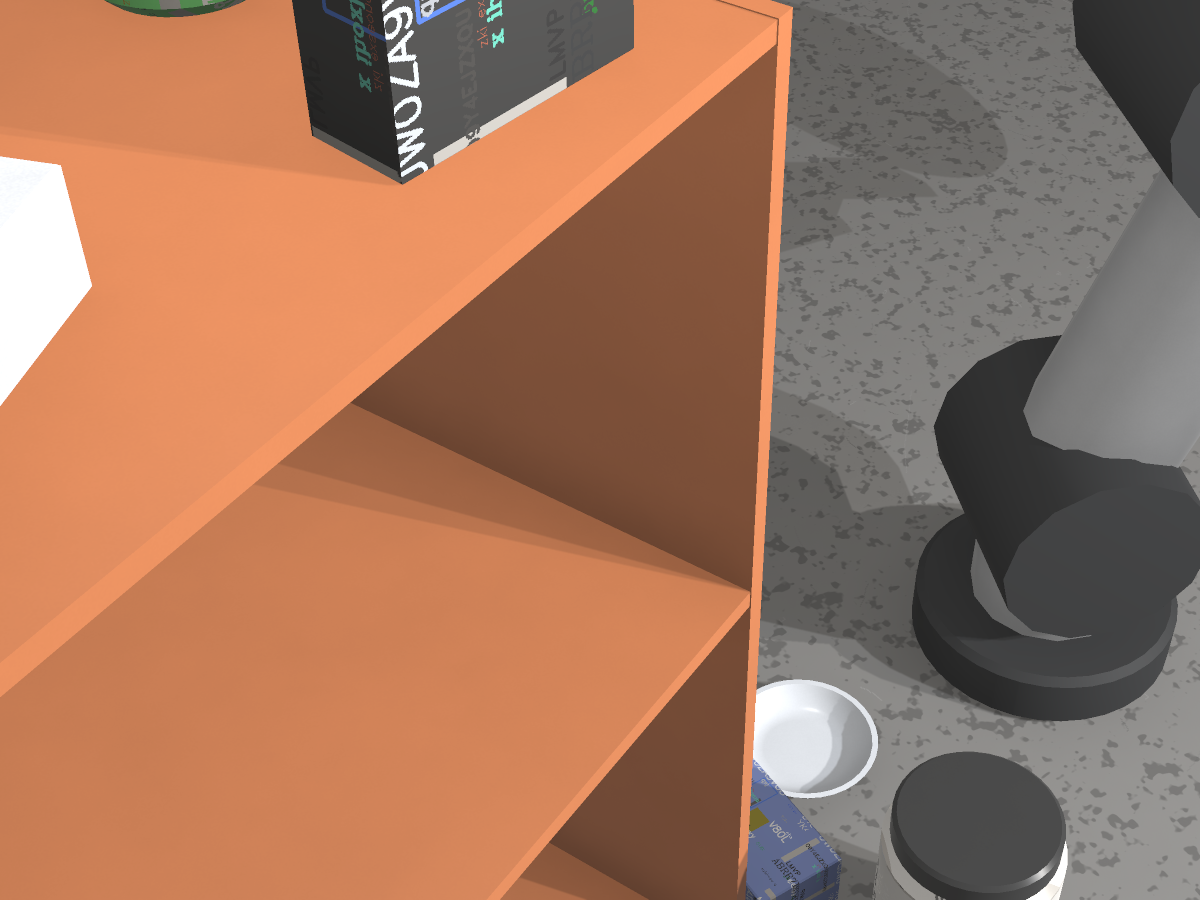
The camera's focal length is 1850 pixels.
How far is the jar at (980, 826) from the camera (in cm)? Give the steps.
Real span ≈ 8.0 cm
Edge pixels: (882, 826), (1065, 826)
Apparent span = 1065 - 882 = 183 px
Distance from the camera = focal length * real span / apparent span = 1850 * 8.0 / 183 = 80.9 cm
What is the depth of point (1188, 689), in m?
1.006
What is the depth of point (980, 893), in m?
0.786
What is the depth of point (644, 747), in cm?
82.7
